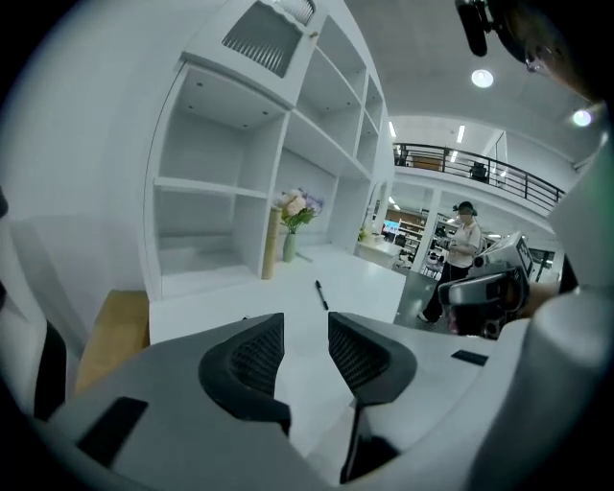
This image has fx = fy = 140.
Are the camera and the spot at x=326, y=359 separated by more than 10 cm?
yes
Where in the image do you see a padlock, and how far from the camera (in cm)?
no padlock visible
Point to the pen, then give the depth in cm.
x=321, y=296, 41.9 cm
